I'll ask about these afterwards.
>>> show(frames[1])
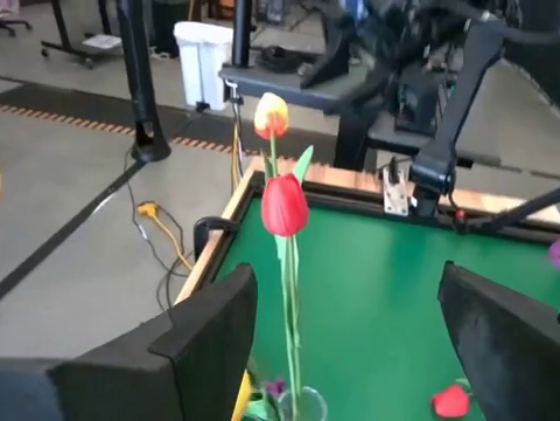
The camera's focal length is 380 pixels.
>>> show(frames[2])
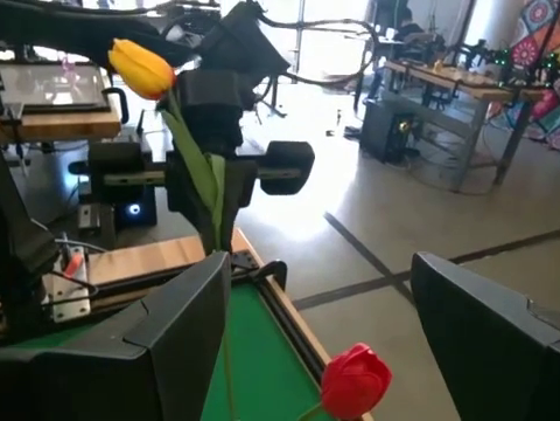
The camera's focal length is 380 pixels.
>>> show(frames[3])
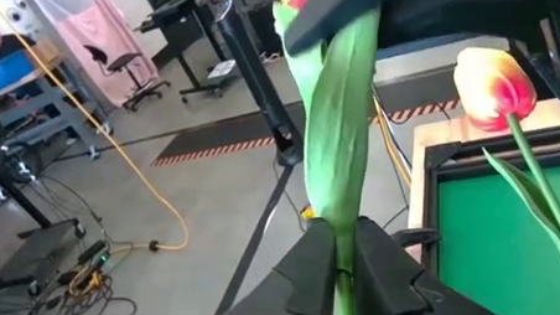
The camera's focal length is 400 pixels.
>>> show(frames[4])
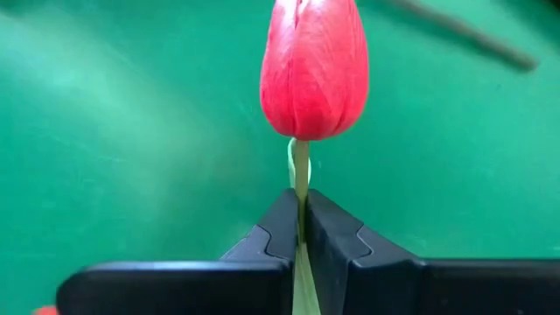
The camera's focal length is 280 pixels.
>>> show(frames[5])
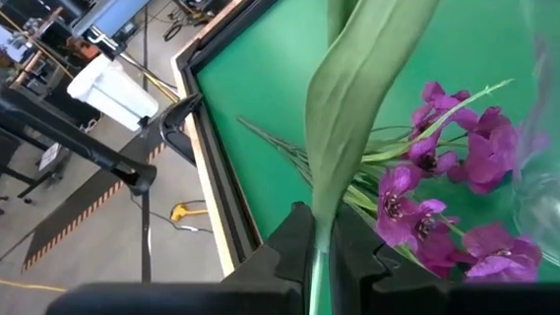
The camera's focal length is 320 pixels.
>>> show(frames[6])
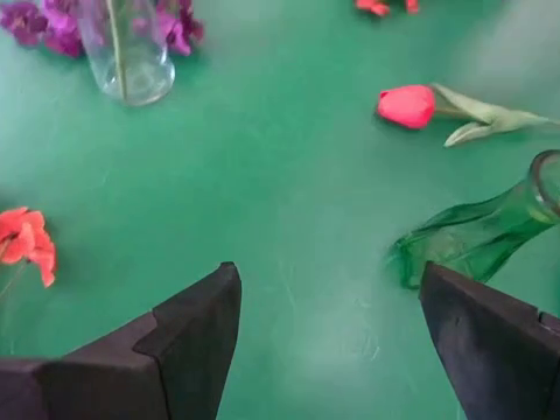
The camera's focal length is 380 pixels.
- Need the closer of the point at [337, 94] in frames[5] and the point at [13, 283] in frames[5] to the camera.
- The point at [337, 94] in frames[5] is nearer.
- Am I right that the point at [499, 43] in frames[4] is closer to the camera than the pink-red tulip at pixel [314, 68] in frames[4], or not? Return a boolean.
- False
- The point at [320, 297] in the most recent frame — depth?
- 26 centimetres.
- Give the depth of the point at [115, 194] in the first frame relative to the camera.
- 219 centimetres, roughly.
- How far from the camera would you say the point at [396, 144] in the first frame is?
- I'd say 97 centimetres.
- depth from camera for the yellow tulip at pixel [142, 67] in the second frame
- Around 26 centimetres.
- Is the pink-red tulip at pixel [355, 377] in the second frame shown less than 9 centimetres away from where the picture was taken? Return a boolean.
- False
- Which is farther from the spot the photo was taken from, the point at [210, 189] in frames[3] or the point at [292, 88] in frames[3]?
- The point at [292, 88] in frames[3], I'd say.
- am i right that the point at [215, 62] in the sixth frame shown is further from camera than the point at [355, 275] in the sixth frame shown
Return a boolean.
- True
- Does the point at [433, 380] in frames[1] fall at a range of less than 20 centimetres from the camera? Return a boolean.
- False
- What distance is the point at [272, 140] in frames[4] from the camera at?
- I'd say 15 centimetres.
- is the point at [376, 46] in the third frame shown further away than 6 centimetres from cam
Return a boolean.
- True
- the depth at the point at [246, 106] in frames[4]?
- Somewhere near 15 centimetres.
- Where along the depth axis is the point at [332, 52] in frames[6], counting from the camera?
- The camera is 35 centimetres from the point at [332, 52] in frames[6].
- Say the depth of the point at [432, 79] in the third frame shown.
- Somewhere near 258 centimetres.
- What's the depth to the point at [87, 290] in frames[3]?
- Looks like 234 centimetres.
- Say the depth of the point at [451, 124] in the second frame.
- About 300 centimetres.
